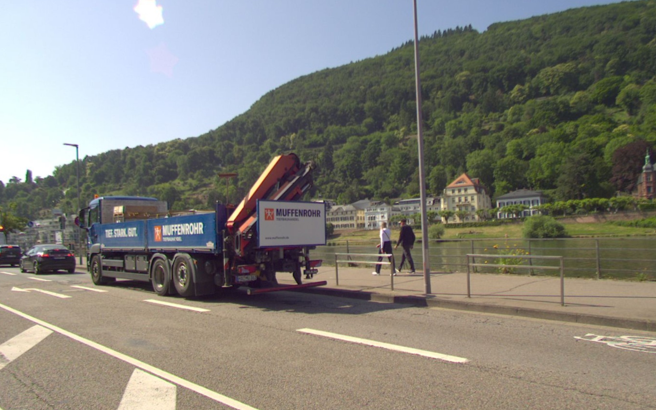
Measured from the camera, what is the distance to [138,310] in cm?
1039

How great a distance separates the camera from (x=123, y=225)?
1459 centimetres

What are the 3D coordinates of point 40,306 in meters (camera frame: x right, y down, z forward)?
(-6.82, 2.34, 11.14)

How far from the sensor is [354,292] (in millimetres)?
11988

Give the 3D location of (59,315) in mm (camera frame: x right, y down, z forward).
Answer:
(-5571, 2222, 9746)

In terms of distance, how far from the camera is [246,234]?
33.1 feet

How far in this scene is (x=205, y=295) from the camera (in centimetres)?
1155

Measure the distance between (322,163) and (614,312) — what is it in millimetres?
6547

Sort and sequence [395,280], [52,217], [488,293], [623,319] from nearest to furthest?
[623,319] < [488,293] < [395,280] < [52,217]

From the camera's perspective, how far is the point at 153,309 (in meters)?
10.7

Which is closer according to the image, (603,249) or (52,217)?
(603,249)

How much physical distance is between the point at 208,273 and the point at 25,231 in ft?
161

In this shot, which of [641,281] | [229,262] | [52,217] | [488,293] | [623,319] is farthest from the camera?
[52,217]

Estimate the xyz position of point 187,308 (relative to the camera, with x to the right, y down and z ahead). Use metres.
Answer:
(-3.20, 2.29, 10.83)

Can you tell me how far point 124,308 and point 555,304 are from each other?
9.08 metres

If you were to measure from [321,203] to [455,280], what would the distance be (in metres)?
5.07

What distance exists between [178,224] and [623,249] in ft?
37.1

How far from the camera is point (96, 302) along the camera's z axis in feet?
39.2

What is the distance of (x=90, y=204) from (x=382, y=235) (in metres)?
10.7

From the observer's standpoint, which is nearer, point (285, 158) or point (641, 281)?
point (285, 158)

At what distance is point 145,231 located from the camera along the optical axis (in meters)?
13.4

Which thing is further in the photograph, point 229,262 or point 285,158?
point 285,158

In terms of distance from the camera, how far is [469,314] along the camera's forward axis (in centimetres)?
934
